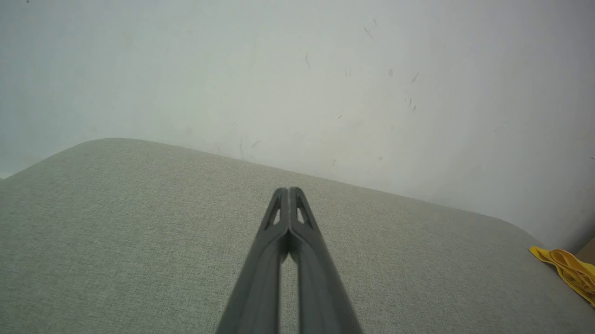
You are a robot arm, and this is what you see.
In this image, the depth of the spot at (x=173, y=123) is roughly 608 mm.
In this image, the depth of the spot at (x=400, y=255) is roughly 294 mm.
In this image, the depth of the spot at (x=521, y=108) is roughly 577 mm.
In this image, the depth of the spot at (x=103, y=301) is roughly 177 mm.
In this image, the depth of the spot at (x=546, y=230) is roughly 749 mm.
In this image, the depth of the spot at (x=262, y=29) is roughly 506 mm.
